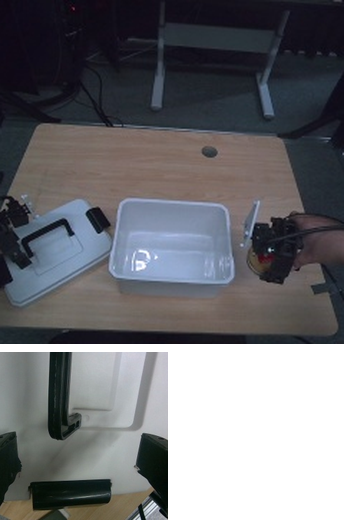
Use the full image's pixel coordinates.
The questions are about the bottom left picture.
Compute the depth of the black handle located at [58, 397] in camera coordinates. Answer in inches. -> Looks like 2.7 in.
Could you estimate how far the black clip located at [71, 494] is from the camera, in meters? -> Depth: 0.131 m.
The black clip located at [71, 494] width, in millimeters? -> 22 mm wide.
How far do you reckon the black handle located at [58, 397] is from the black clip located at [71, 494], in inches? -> Looks like 3.6 in.
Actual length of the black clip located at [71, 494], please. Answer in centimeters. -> I'd put the black clip located at [71, 494] at 6.9 cm.
